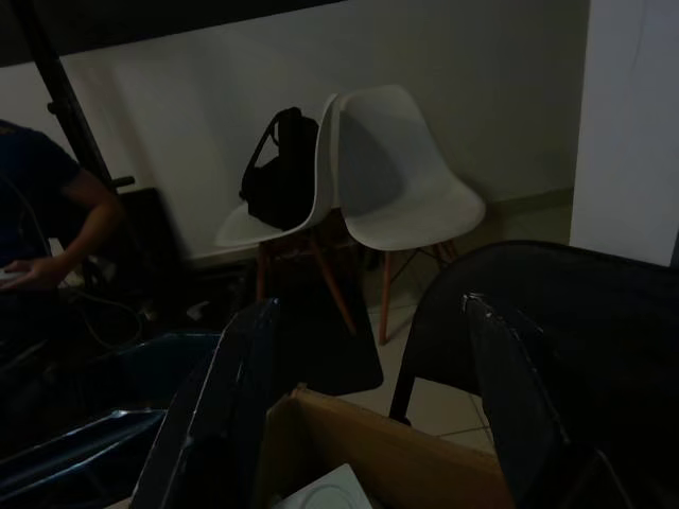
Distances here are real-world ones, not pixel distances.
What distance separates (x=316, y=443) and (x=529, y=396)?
1.423ft

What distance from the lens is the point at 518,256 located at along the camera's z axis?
435 mm

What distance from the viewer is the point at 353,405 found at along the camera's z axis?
443 millimetres

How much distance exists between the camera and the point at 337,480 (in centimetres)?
43.1

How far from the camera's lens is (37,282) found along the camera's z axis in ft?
3.558

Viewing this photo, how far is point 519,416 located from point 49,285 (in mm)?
1300

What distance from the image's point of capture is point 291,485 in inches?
17.54

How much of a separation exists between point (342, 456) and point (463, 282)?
0.221 meters

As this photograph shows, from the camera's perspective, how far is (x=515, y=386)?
8.1 centimetres

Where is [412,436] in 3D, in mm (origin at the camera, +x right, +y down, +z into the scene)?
(68, 173, 398)

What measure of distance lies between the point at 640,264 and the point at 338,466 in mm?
344

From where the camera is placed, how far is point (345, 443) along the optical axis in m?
0.439

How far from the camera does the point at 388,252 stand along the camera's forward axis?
116.5 centimetres

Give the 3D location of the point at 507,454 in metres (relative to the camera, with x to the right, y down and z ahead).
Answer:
(0.032, 0.038, 0.080)

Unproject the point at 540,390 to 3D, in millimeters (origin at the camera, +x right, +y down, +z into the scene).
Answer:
(34, 24, 73)

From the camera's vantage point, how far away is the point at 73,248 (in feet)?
3.775
